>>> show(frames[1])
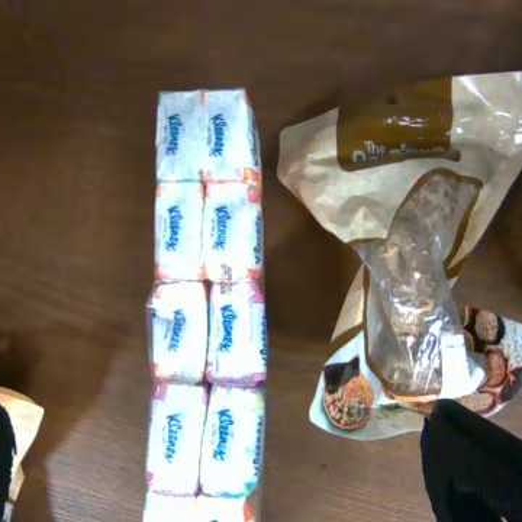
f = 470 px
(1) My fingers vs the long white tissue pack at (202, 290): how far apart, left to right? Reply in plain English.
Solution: 0.6 inches left to line up with the long white tissue pack at (202, 290).
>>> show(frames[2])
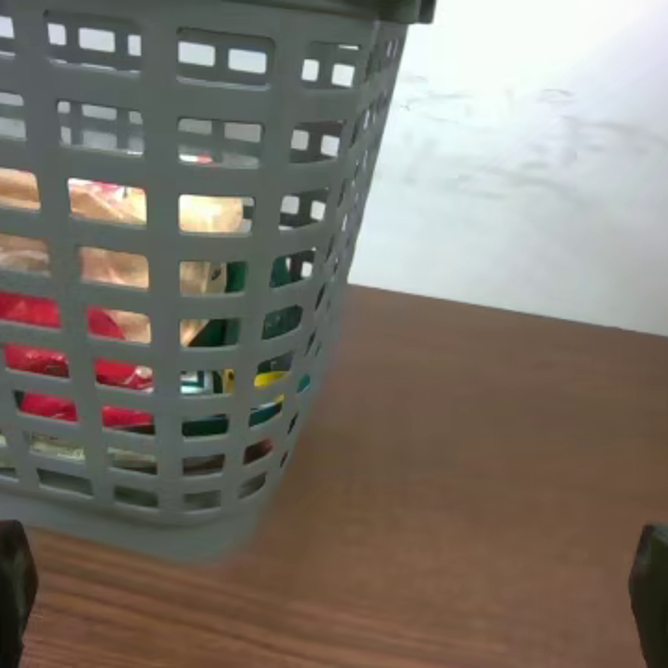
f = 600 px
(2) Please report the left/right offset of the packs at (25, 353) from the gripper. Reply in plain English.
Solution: Approximately 4.9 inches left.
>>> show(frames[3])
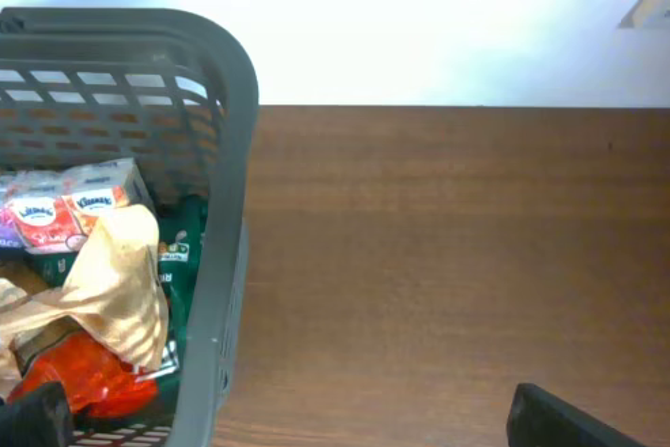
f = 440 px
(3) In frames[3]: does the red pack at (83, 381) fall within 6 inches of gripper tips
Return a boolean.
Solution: False
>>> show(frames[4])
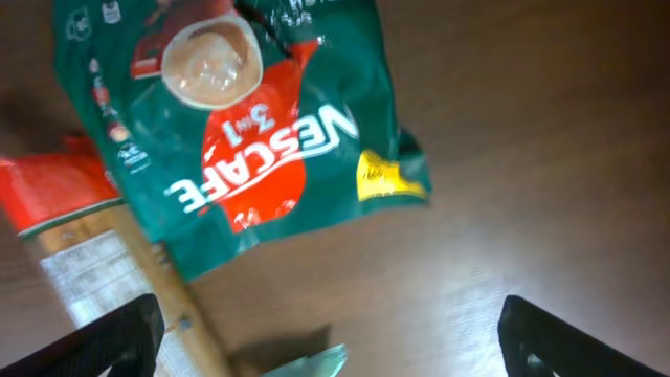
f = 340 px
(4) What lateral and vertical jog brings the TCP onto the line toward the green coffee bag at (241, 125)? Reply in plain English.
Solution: 2.1 inches left and 0.8 inches up.
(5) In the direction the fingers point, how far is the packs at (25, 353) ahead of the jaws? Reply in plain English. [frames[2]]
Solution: 5.5 inches along the approach axis.
